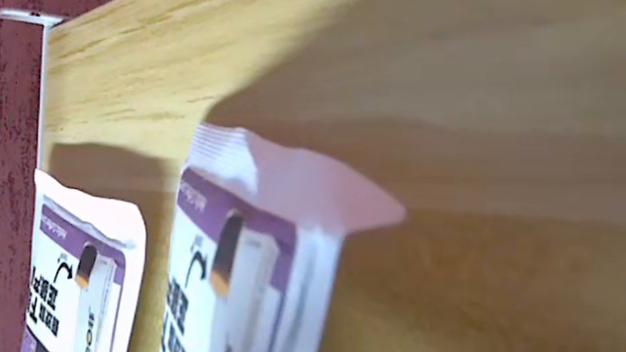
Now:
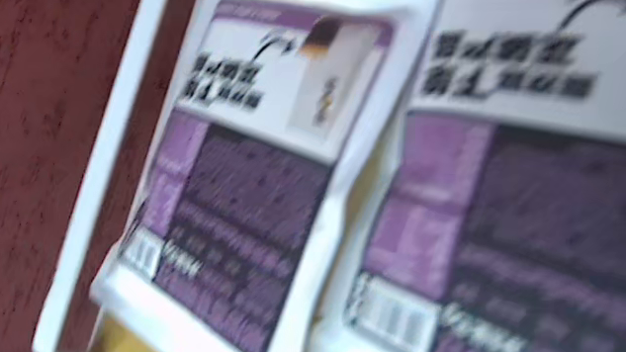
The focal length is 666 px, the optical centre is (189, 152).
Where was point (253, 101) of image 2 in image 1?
[55, 326]
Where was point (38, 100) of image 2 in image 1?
hidden
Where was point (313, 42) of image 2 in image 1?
[81, 270]
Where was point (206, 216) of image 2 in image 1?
out of view
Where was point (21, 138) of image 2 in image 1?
hidden
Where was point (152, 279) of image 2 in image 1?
out of view
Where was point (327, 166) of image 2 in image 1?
out of view
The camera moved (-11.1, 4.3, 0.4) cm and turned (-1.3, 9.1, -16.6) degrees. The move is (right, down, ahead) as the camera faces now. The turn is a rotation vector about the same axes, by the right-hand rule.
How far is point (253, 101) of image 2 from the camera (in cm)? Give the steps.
Same point in image 1: (55, 326)
Lens distortion: small, but non-square pixels can throw off triangulation
Depth: about 20.6 cm
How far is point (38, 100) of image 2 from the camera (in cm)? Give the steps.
Same point in image 1: hidden, so can't triangulate
Depth: about 74.8 cm
